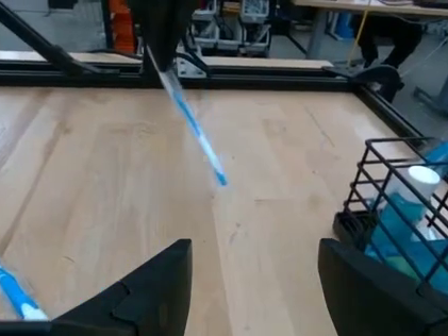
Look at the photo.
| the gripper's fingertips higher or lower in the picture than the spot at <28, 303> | Higher |
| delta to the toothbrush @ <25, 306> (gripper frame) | Left by 0.15 m, then down by 0.11 m, then forward by 0.10 m |
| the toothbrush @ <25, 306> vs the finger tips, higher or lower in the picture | Lower |
